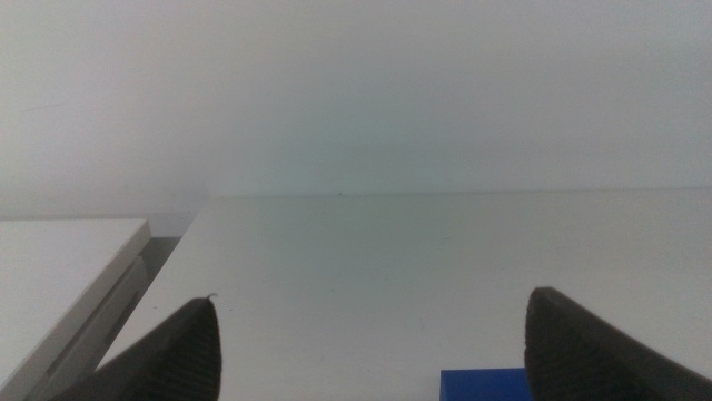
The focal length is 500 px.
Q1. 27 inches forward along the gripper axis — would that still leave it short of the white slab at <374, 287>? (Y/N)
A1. N

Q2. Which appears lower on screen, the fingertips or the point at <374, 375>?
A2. the point at <374, 375>

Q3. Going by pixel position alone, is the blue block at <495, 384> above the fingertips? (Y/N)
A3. N

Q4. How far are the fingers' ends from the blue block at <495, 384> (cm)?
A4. 21.0 centimeters

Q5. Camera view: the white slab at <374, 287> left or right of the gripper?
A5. right

